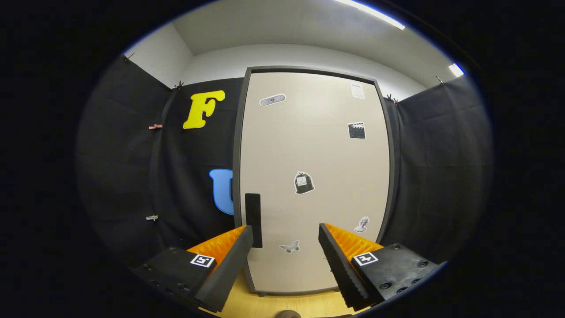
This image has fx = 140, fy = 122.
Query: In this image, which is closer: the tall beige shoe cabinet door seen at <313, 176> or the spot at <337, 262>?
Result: spot at <337, 262>
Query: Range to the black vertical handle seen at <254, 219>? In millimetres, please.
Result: 285
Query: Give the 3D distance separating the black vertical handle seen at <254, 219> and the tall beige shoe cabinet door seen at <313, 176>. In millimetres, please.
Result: 162
